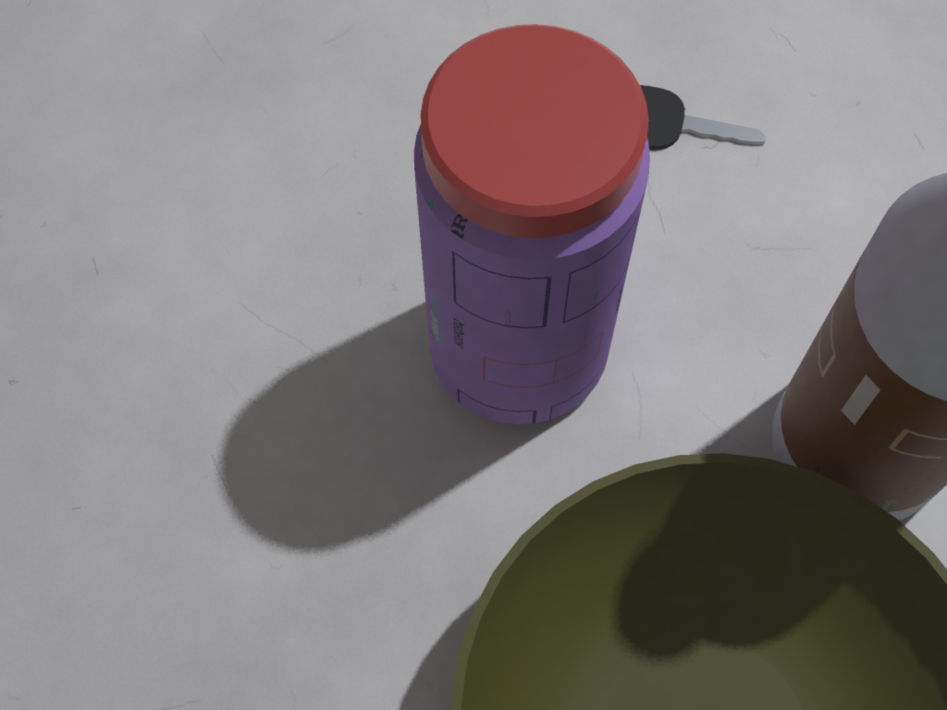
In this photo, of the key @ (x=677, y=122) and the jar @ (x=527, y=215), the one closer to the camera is the jar.
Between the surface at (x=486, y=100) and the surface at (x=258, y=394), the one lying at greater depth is the surface at (x=258, y=394).
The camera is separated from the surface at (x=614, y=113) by 34 centimeters.
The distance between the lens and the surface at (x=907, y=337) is 33 centimeters.
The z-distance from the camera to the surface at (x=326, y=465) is 45 centimeters.
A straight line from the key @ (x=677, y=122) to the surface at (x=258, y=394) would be 19 centimeters long.
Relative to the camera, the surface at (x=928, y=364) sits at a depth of 34 centimeters.
